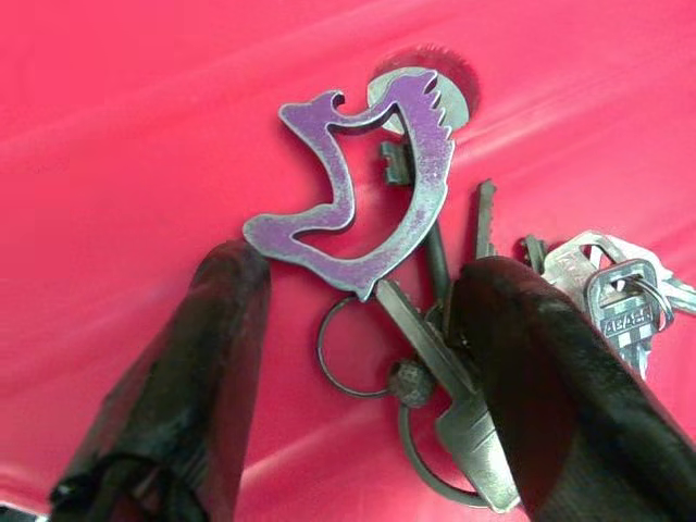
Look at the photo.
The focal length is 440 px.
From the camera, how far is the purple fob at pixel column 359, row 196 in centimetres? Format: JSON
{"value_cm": 11.1}
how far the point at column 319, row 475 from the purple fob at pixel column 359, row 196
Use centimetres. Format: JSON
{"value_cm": 6.8}
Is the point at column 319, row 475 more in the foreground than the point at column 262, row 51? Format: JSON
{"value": true}
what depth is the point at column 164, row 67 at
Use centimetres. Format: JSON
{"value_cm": 11.9}
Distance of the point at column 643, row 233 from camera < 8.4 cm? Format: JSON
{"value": false}
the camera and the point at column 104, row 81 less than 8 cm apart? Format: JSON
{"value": false}
